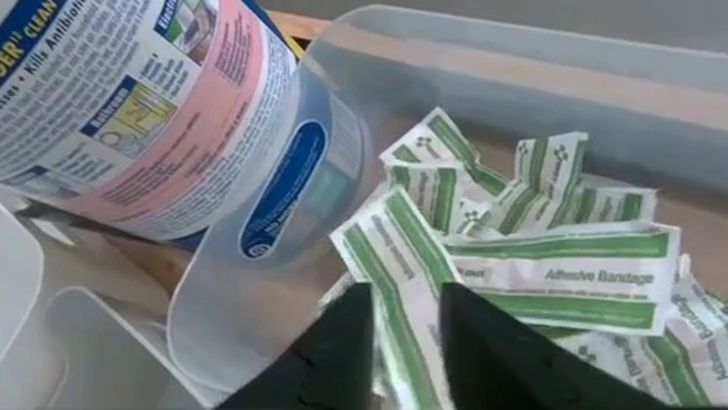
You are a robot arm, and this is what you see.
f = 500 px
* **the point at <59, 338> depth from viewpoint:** 8.2 inches
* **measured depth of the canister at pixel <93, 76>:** 5.1 inches
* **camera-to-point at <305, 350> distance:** 2.8 inches
